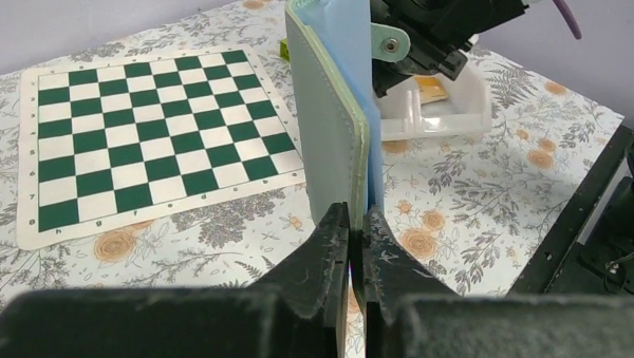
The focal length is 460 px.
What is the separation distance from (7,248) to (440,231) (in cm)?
45.2

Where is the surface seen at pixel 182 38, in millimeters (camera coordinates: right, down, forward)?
(-226, -238, 781)

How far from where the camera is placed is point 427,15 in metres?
0.386

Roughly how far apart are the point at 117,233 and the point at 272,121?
247 millimetres

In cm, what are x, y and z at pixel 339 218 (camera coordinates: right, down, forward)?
(0.7, 1.1, 12.7)

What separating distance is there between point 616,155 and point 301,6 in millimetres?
681

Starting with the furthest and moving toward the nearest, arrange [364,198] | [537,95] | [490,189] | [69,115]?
[537,95]
[69,115]
[490,189]
[364,198]

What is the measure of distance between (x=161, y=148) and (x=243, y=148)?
0.102 m

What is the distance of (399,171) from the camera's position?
23.49 inches

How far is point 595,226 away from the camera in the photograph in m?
0.539

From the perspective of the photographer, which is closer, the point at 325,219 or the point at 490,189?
the point at 325,219

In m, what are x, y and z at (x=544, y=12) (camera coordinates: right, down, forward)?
(0.412, -0.302, 0.769)

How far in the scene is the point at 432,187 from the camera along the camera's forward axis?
0.580 m

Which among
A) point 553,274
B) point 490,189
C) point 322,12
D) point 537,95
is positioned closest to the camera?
point 322,12

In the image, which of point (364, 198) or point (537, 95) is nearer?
point (364, 198)

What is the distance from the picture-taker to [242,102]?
0.670m

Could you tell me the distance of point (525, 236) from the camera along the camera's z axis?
0.535 m

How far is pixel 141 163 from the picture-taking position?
0.573m

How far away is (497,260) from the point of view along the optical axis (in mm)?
507

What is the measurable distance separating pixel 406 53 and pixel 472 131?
0.841 feet

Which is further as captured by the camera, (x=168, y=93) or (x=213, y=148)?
(x=168, y=93)

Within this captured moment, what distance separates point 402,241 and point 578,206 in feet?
0.848

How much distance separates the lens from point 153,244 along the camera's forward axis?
0.494 metres
